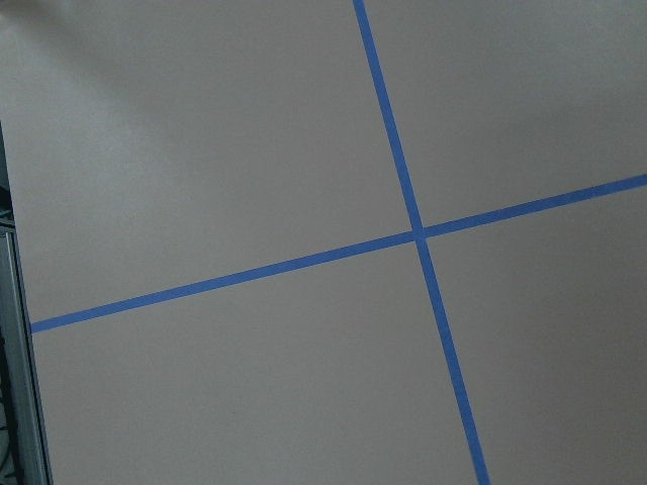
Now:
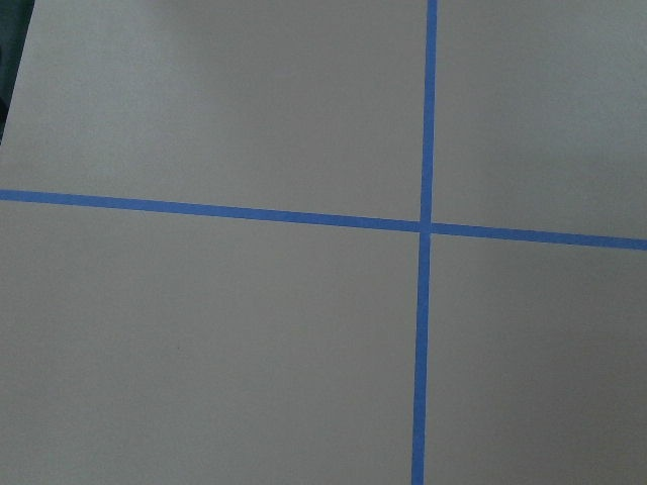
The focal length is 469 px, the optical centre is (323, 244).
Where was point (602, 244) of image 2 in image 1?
[594, 195]
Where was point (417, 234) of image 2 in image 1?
[413, 244]
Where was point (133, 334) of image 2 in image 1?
[193, 412]
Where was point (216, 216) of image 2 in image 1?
[228, 285]
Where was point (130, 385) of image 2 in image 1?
[206, 456]
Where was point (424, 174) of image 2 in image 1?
[403, 183]
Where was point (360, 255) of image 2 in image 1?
[367, 279]
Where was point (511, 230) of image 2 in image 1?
[501, 211]
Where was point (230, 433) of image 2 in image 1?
[304, 472]
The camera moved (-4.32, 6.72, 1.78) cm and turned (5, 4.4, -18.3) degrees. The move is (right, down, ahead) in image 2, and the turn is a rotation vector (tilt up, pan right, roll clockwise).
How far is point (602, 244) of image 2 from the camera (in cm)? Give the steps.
In image 1: (594, 195)
Lens distortion: small
With the camera's turn undone = (594, 195) rotated by (-5, -4.4, 18.3) degrees = (544, 315)
Shift in y = 315 - 244 = 71 px
Pixels from centre = 315 - 244 = 71 px
Depth = (focal length * move down - pixels from centre * move ahead) / shift = (469 * 6.72 - 71 * 1.78) / 71 = (3151.68 - 126.38) / 71 = 3025.3 / 71 = 42.6 cm
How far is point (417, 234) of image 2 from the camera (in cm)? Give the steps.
In image 1: (413, 244)
Lens distortion: small
With the camera's turn undone = (413, 244) rotated by (-5, -4.4, 18.3) degrees = (366, 307)
Shift in y = 307 - 234 = 73 px
Pixels from centre = 307 - 244 = 63 px
Depth = (focal length * move down - pixels from centre * move ahead) / shift = (469 * 6.72 - 63 * 1.78) / 73 = (3151.68 - 112.14) / 73 = 3039.54 / 73 = 41.6 cm
